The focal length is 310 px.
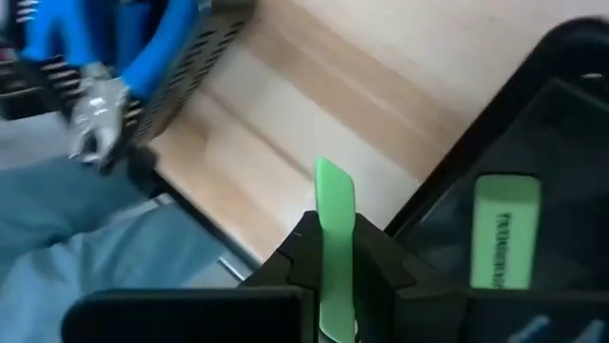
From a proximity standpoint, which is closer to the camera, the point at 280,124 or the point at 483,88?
the point at 483,88

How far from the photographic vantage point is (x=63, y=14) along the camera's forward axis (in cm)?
15.4

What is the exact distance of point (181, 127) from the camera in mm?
223

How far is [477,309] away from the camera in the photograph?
35mm

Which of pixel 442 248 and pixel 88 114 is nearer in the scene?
pixel 442 248

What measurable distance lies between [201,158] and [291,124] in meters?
0.089

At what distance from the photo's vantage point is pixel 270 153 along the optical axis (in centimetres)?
19.0

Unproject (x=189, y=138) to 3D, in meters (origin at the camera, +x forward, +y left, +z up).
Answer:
(0.224, 0.083, 0.025)

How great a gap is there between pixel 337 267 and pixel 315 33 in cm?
10.9

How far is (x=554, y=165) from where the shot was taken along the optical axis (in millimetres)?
118

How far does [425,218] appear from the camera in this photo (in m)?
0.154

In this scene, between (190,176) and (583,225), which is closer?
(583,225)

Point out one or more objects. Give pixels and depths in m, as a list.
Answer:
- green block (335,205): 0.092 m
- black tray (552,114): 0.111 m

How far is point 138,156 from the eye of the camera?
270 millimetres

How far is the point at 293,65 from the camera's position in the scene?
157 millimetres

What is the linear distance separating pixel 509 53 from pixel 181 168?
222mm

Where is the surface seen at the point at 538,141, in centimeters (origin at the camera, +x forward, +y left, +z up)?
(11.7, -8.9, 1.2)

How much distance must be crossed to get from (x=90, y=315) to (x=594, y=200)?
15.7 centimetres
